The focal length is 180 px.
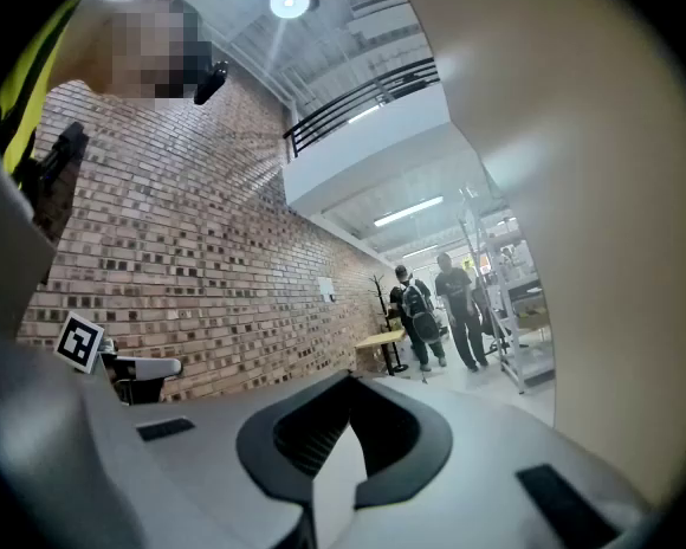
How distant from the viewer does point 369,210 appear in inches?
123.74

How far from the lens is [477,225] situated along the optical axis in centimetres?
138.3

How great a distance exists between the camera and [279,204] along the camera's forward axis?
182.8 cm

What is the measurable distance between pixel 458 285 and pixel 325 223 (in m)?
2.053

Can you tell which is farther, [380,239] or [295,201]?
[380,239]

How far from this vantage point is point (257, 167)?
164.4 centimetres

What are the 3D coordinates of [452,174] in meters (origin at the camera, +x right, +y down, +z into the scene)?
(1.760, -1.653, 2.417)

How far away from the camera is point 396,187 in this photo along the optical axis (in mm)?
2639

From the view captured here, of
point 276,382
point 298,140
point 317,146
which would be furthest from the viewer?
point 298,140

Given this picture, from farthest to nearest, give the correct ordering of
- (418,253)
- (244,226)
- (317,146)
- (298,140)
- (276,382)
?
1. (418,253)
2. (298,140)
3. (317,146)
4. (244,226)
5. (276,382)

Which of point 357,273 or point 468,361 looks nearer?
point 468,361

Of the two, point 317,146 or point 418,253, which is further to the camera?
point 418,253

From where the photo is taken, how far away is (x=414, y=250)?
422.0cm

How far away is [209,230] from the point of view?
1.054 m

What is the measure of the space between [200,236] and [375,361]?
2.813 m

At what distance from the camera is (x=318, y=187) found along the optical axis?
1787 millimetres

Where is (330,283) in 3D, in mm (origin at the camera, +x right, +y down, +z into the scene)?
(-159, 113, 2267)

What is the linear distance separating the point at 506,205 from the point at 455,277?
1.043 m

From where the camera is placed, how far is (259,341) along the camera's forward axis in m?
1.144

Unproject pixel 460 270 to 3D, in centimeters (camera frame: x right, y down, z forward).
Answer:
(150.8, -6.4, 202.9)

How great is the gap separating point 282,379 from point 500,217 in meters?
2.592

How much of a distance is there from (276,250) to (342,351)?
136.2 cm

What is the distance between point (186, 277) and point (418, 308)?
101.94 inches
